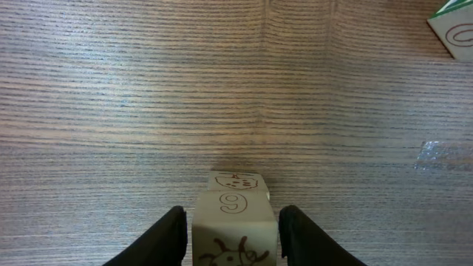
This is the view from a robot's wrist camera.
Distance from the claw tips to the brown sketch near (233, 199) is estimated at 0.8 centimeters.
